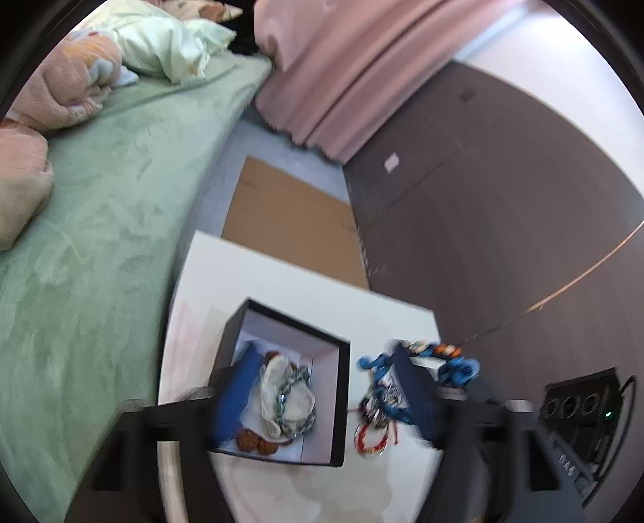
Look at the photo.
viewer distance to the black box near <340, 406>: 7 inches.
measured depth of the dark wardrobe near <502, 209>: 26 inches.
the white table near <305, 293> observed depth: 12 inches.
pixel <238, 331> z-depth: 6 inches.
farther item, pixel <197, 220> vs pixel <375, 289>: Pixel <375, 289>.
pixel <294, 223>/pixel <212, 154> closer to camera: Pixel <212, 154>.
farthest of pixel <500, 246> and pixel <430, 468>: Pixel <500, 246>.
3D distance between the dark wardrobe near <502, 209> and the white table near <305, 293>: 30 inches.
